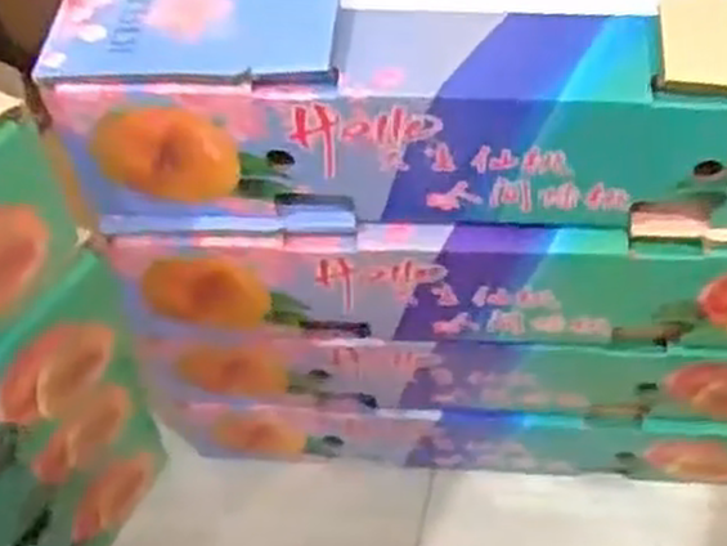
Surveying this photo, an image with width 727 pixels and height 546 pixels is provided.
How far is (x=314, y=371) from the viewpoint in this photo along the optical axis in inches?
24.96

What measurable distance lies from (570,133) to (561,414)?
0.828 ft

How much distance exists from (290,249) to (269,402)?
176 mm

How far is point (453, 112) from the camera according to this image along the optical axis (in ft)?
1.454

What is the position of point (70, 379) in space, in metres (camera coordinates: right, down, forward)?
(-0.150, 0.055, 0.556)

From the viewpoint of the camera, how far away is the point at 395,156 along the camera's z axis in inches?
18.47

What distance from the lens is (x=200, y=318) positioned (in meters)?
0.590

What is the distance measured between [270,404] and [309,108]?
276mm

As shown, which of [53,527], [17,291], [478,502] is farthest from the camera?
[478,502]

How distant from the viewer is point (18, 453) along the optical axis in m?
0.542

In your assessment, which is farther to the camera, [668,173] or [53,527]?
[53,527]

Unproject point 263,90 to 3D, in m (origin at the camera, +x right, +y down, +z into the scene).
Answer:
(-0.042, -0.079, 0.448)

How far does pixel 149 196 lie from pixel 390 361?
18.0cm

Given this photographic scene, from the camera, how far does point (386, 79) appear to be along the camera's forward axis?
0.444 meters

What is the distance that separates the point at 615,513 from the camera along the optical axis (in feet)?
2.288

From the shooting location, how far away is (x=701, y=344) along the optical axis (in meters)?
0.560

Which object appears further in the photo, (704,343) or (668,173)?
(704,343)

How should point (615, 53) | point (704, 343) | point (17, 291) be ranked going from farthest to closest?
point (704, 343) → point (17, 291) → point (615, 53)

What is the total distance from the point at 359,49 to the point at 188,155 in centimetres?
9.6

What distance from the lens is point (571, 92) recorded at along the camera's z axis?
1.423ft

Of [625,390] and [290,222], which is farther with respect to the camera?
[625,390]

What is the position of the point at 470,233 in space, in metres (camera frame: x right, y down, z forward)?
(0.054, -0.020, 0.503)

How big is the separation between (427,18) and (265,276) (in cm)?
16.4
